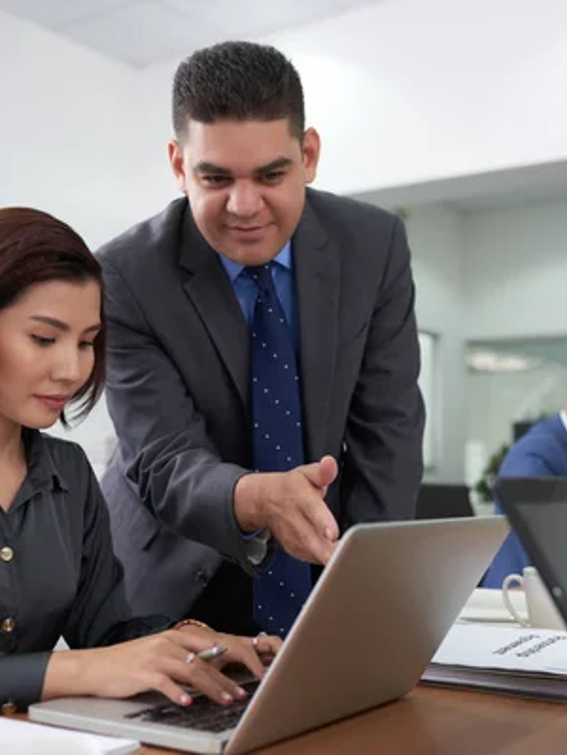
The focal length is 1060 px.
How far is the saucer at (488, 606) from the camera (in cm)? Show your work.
Edge pixels: (459, 614), (527, 616)
Physical size ≈ 10.1 cm
Size in the image = sqrt((527 - 459)^2 + (616 - 614)^2) = 68 px
Depth = focal length * physical size / size in the image = 1060 * 10.1 / 68 = 157.4 cm
